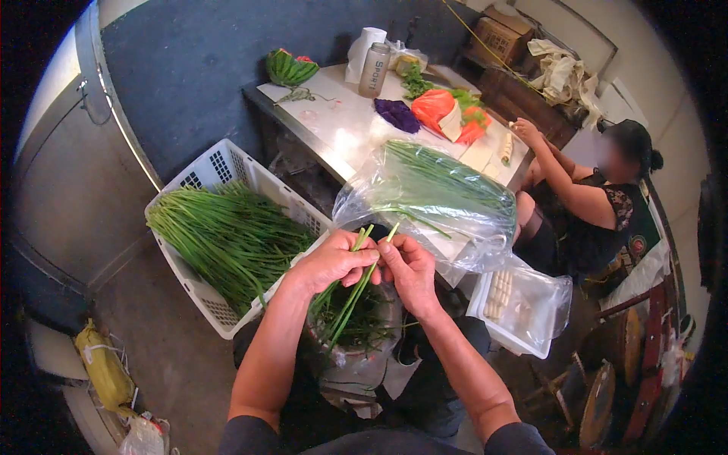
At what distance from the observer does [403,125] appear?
0.619m

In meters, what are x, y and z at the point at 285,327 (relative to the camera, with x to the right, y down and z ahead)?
(-0.103, 0.126, 0.284)

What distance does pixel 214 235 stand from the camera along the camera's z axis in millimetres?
479

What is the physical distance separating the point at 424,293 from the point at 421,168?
0.313 metres

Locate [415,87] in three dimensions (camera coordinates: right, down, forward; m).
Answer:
(0.194, -0.533, 0.714)

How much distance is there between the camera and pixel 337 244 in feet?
1.022

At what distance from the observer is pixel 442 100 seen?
624mm

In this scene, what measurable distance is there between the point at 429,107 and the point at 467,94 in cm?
37.9

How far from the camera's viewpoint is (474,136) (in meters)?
0.661

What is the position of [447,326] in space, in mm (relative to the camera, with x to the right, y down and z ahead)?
(127, 138, 312)

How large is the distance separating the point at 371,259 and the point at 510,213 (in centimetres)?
40.2

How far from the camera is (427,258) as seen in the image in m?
0.322

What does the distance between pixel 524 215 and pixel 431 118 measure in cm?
44.8

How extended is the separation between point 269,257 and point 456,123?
67.1cm

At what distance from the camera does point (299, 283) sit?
0.286 m

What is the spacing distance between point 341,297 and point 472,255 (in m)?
0.325

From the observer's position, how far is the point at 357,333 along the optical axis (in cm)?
63.0

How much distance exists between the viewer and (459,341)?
301 mm
